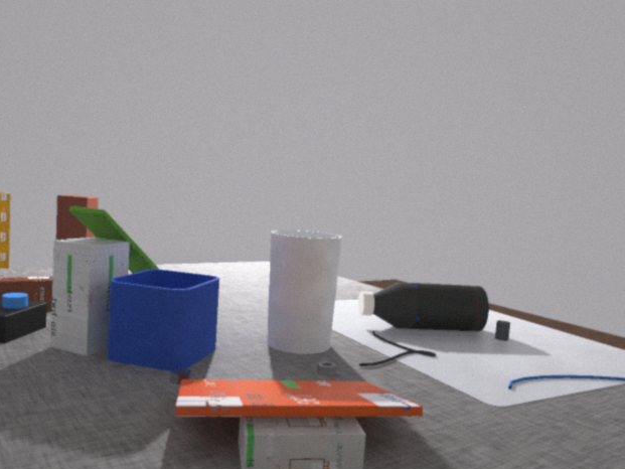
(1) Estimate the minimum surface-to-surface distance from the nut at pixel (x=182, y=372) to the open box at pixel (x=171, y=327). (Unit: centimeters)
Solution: ~1.9 cm
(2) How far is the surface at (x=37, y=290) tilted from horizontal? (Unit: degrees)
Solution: ~90°
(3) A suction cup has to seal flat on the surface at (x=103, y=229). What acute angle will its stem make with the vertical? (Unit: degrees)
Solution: ~38°
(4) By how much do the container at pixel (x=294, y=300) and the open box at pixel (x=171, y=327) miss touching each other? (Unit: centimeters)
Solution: ~5.6 cm
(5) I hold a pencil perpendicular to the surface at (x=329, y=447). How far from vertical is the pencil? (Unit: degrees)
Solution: ~90°
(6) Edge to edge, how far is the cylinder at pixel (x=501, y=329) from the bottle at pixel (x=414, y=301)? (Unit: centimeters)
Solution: ~1.0 cm
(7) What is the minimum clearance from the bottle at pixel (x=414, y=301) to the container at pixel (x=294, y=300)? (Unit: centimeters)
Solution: ~7.7 cm
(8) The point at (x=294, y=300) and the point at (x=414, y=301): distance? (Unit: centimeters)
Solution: ~18.5 cm
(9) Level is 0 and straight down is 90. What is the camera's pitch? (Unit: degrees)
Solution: ~5°
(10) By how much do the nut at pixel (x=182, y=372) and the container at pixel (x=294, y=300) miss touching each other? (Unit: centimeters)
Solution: ~12.7 cm
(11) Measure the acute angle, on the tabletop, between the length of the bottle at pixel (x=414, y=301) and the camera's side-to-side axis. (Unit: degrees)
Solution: ~8°
